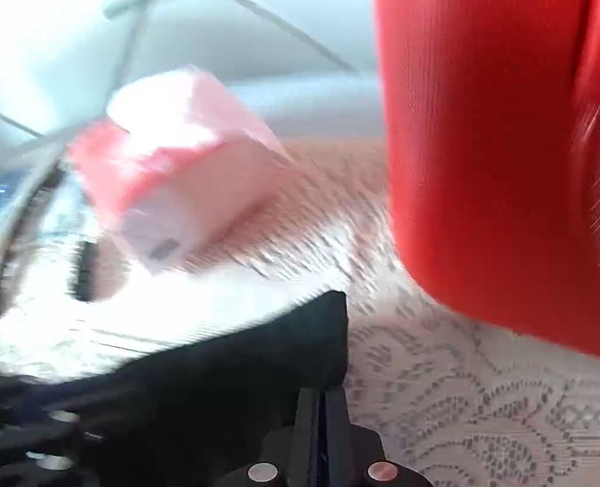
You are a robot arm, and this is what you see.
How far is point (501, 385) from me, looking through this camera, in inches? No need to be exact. Point (501, 385) sits about 4 inches away.
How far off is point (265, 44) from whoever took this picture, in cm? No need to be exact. Estimated at 39 centimeters.
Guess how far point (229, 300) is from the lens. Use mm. Around 155 millimeters.
